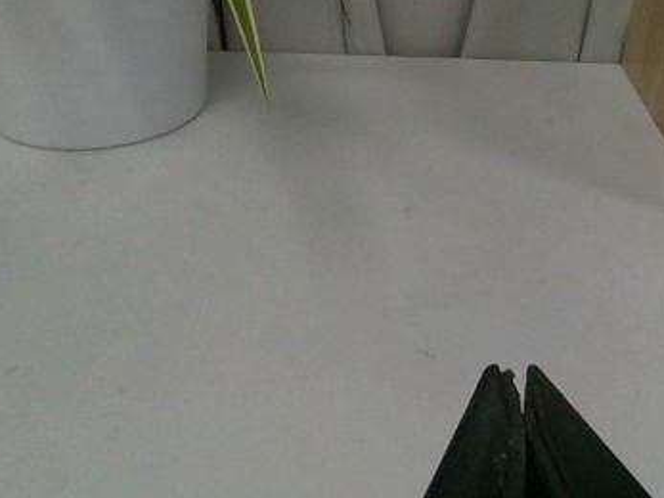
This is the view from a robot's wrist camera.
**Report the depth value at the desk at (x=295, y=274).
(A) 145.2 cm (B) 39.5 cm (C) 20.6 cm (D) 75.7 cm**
B

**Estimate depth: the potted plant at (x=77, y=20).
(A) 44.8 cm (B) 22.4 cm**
A

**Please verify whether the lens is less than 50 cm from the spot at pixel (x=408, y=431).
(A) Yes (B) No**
A

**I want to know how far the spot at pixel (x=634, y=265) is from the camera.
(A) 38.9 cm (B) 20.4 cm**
A

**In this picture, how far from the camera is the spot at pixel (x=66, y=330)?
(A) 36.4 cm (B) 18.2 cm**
A

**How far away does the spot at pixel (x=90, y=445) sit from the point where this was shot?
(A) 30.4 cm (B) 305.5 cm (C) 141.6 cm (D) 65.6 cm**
A

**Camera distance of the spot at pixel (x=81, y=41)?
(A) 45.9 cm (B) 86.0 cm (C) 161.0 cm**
A

